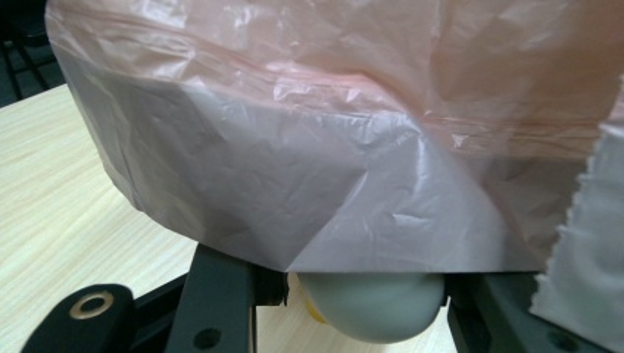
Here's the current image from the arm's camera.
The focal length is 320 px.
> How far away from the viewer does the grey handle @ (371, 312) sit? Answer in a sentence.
In camera coordinates, the grey handle @ (371, 312) has a depth of 0.072 meters.
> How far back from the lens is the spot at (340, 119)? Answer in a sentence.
Along the camera's viewing axis, the spot at (340, 119) is 0.060 meters out.
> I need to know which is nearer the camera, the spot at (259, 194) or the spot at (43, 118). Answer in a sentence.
Out of the spot at (259, 194) and the spot at (43, 118), closest to the camera is the spot at (259, 194).
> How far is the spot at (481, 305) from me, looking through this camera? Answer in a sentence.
The estimated depth of the spot at (481, 305) from the camera is 0.065 meters.
